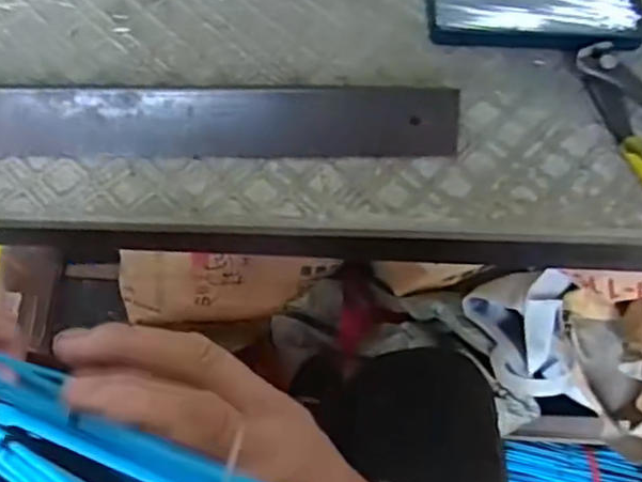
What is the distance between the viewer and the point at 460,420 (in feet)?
1.726

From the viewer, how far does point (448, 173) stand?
0.373m

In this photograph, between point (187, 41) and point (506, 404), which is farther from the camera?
point (506, 404)

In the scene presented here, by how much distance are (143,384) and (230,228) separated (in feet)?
0.546

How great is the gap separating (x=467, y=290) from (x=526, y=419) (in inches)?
7.59

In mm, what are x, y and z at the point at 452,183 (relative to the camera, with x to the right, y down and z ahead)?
(70, -31, 370)

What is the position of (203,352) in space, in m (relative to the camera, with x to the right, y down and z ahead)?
(-0.040, 0.038, 0.214)

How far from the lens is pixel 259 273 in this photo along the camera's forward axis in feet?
3.184

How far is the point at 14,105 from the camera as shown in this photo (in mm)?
334

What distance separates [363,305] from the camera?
100.9 centimetres

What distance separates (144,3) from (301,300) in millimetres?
669

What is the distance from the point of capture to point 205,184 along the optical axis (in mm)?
351

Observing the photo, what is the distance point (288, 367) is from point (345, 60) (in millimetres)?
694

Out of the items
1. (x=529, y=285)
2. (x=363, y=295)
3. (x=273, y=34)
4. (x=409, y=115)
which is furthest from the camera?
(x=363, y=295)

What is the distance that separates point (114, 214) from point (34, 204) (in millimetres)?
43

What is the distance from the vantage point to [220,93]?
1.140ft

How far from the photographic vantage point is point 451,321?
92.7 centimetres

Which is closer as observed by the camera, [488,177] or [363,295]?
[488,177]

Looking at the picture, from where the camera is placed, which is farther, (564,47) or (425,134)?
(564,47)

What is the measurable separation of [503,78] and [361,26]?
9.1 cm

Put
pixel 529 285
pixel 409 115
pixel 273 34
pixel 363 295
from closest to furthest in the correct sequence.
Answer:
pixel 409 115, pixel 273 34, pixel 529 285, pixel 363 295

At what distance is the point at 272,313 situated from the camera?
3.394ft

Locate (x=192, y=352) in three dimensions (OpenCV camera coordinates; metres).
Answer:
(-0.043, 0.037, 0.211)
